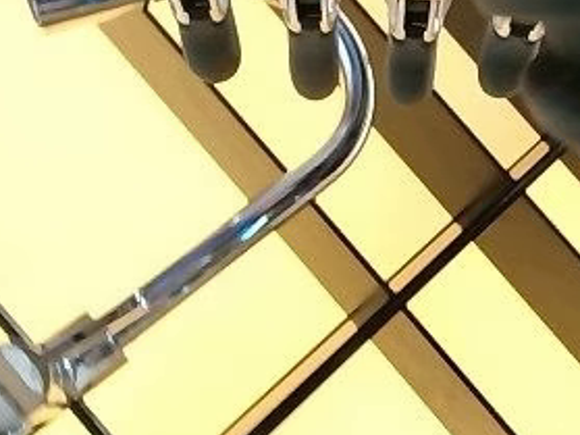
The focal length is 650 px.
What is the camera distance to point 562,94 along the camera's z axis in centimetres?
6.8

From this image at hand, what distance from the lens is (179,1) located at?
0.160 meters

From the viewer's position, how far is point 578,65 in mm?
65

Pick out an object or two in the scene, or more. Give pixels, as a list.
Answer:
- chrome faucet (262, 200)

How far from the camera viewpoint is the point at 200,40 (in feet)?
0.578
